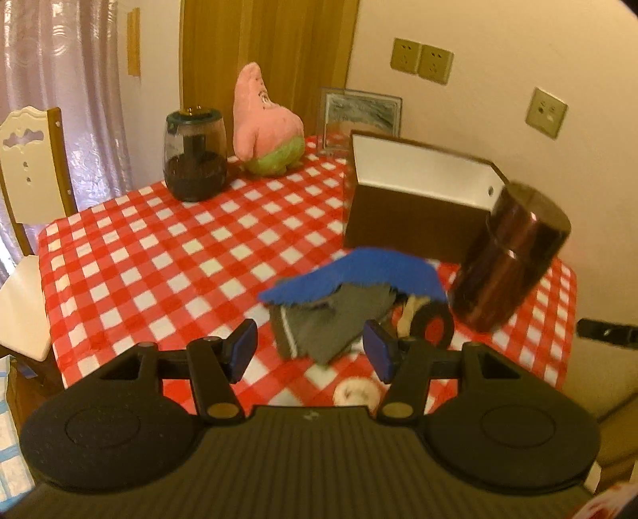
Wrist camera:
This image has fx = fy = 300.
(1) what depth is the grey cloth at (331, 323) at
Report lengths in m. No need to be exact.
Solution: 0.30 metres.
(2) is the brown canister at (509, 255) behind the pink star plush at (264, 123) depth-wise
Solution: No.
(3) How far does the camera sit from the red-checked tablecloth at (159, 255) in m? No need to be exact.
Solution: 0.42 metres.
(4) I'd like to know which is nearer the camera: the dark jar at (195, 155) or the blue cloth at (359, 276).
Solution: The blue cloth.
(5) farther from camera: the point at (538, 248) than the point at (355, 31)?
Solution: No.
